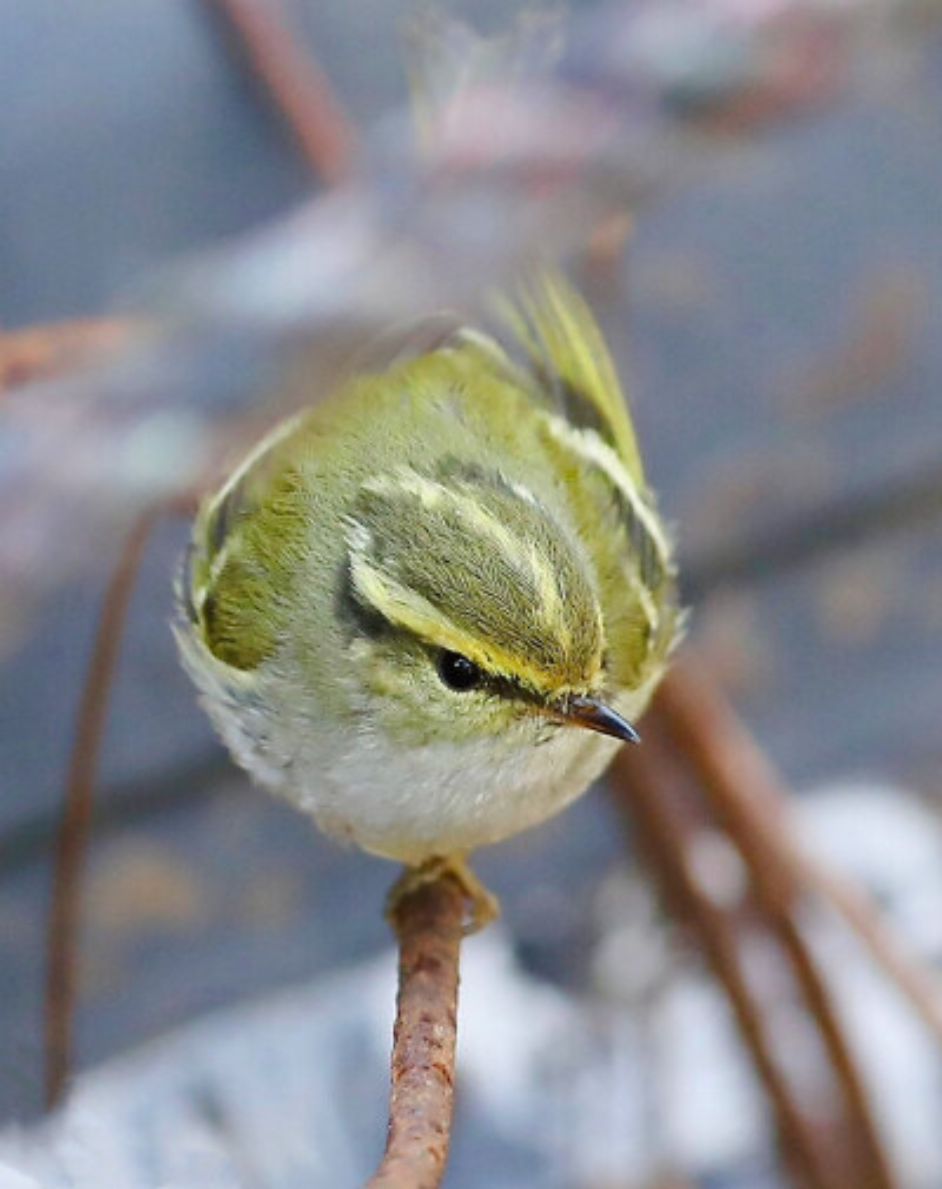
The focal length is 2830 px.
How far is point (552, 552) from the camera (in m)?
0.267
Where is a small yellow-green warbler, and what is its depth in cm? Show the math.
Position in the image: (436, 592)
Edges: (319, 822), (587, 309)
Size in pixels = √((587 - 319)² + (822 - 309)²) = 579 px
True size ≈ 5.8 cm
Distance = focal length · true size / size in pixels = 2830 · 5.8 / 579 = 28.3 cm
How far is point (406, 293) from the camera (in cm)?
20.7
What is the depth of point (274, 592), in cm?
29.4
